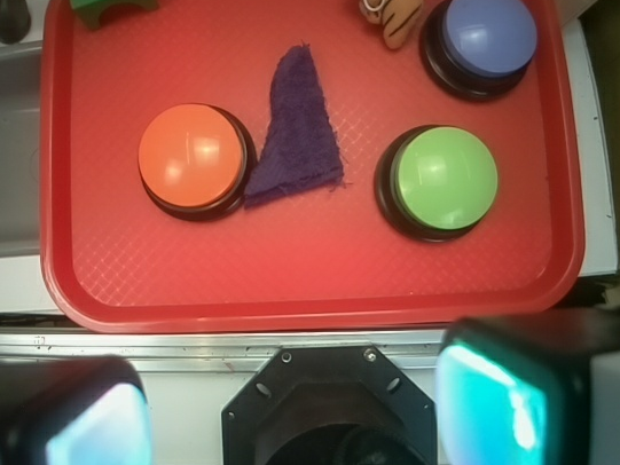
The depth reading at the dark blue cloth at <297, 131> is 0.28 m.
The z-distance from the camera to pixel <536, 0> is 0.30 m.
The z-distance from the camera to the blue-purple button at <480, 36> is 0.27 m.
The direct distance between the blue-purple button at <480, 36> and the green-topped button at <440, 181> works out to 0.11 m.
